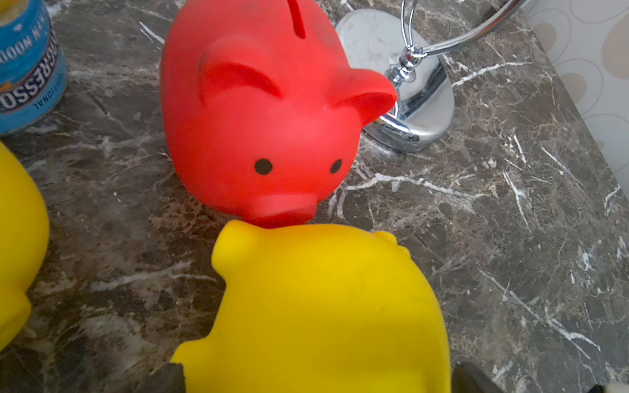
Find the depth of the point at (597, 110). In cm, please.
55.5 cm

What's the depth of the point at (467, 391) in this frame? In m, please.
0.085 m

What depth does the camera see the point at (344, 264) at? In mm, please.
104 mm

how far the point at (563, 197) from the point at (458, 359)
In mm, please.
288 mm

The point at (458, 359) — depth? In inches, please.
9.1 in

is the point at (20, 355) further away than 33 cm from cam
No

